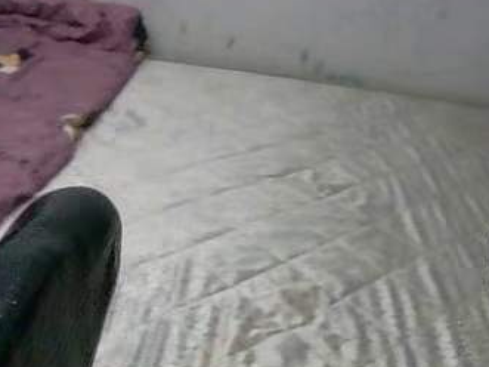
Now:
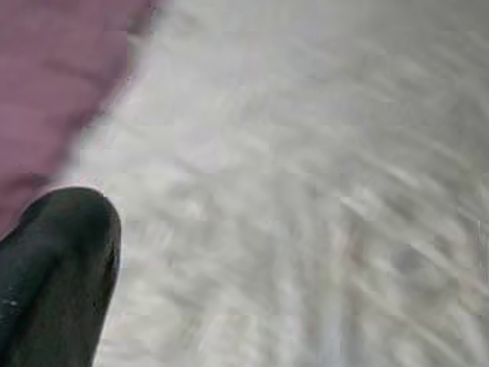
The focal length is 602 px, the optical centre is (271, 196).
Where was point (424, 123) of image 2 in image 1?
[340, 220]
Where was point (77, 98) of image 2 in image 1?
[8, 182]
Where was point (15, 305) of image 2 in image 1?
on the gripper
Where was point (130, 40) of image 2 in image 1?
[73, 132]
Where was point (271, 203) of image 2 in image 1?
[176, 288]
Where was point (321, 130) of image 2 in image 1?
[239, 223]
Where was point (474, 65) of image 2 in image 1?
[398, 170]
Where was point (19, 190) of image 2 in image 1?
out of view
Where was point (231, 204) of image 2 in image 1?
[137, 288]
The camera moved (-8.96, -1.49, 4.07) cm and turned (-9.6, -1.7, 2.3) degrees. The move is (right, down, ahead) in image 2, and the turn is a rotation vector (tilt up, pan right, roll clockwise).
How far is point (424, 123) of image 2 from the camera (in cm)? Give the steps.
Match in image 1: (340, 220)
Lens distortion: small
Without the rotation = (340, 220) rotated by (9.6, 1.7, -2.3) degrees = (358, 115)
Parallax in x = 358 − 424 = -66 px
Pixels from centre = 358 − 271 = 87 px
Depth = (focal length × move right − pixels from centre × move ahead) / parallax = (602 × (-8.96) − 87 × 4.07) / (-66) = (-5393.92 − 354.09) / (-66) = -5748.01 / (-66) = 87.1 cm
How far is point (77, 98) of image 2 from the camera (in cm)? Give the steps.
Match in image 1: (8, 182)
Lens distortion: small
Without the rotation = (8, 182) rotated by (9.6, 1.7, -2.3) degrees = (23, 91)
Parallax in x = 23 − 77 = -54 px
Pixels from centre = 23 − 271 = -248 px
Depth = (focal length × move right − pixels from centre × move ahead) / parallax = (602 × (-8.96) − (-248) × 4.07) / (-54) = (-5393.92 − (-1009.36)) / (-54) = -4384.56 / (-54) = 81.2 cm
